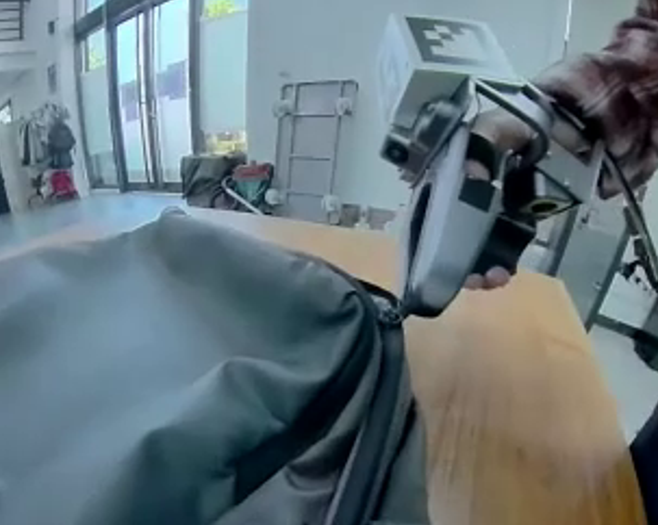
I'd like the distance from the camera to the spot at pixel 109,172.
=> It's 4.164 m away.
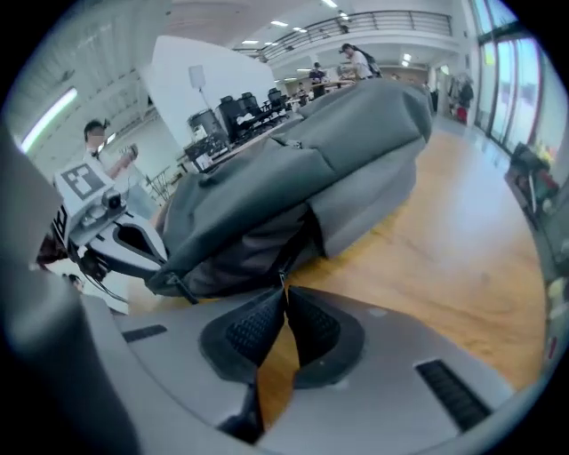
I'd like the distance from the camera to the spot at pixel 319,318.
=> It's 0.073 m away.
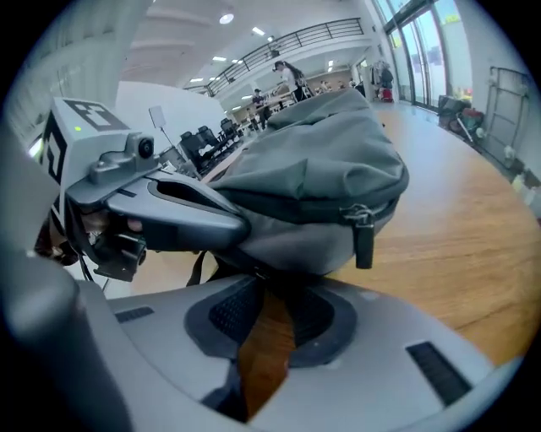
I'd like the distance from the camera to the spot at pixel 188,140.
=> It's 2.447 m away.
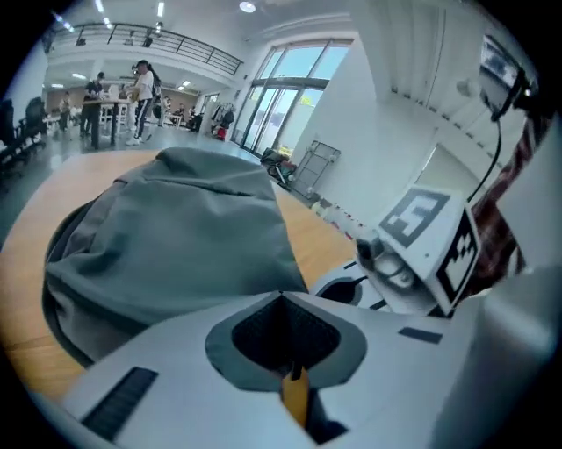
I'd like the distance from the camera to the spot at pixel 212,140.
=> It's 3.407 m away.
